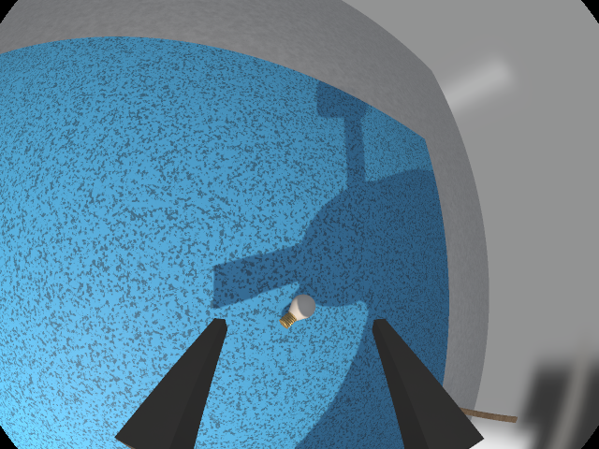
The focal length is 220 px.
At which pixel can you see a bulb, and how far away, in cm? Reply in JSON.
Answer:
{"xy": [299, 310], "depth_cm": 19.2}

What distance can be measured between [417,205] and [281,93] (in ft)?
0.966

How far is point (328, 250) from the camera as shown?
24.5 cm

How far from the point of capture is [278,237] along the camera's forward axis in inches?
8.57

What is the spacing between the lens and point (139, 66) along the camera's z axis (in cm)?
16.6

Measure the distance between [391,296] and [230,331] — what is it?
0.720 feet

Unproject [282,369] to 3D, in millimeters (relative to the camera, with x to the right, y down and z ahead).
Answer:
(-17, 143, 190)

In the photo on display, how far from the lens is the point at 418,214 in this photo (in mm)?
361

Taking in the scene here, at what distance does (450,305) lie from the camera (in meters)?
1.979

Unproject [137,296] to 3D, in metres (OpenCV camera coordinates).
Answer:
(-0.132, 0.058, 0.142)

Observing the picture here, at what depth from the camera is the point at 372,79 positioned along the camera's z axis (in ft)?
6.655

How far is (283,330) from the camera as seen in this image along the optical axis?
0.200 m

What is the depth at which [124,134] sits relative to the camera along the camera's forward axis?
0.507ft

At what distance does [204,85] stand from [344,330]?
12.76 inches

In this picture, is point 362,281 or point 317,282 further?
point 362,281

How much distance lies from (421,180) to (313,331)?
0.352 m

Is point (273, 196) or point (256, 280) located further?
point (273, 196)

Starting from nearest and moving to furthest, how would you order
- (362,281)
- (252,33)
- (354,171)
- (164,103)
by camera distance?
(164,103) → (362,281) → (354,171) → (252,33)
